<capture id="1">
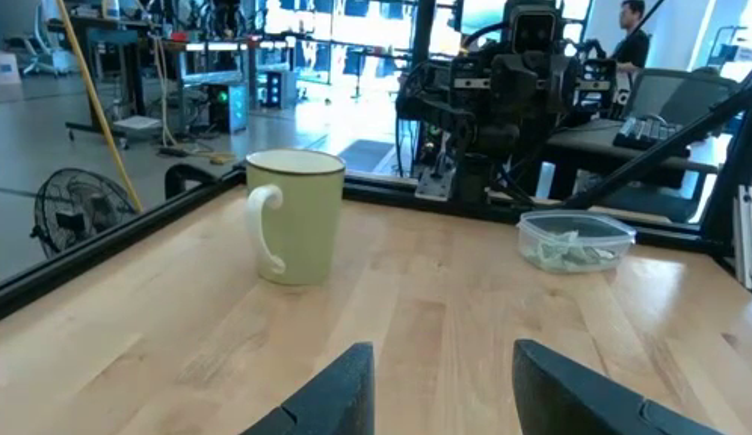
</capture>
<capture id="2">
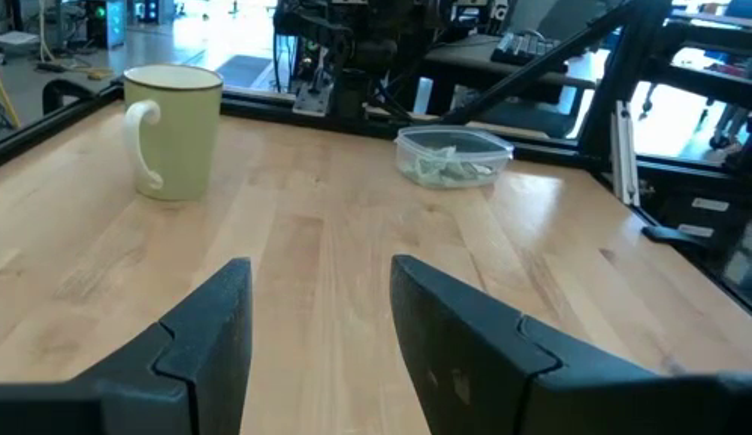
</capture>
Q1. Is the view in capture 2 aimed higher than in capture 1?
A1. no

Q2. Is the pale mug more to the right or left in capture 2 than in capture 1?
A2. left

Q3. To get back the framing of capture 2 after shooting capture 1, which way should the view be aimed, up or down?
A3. down

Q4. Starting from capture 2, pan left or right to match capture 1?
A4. left

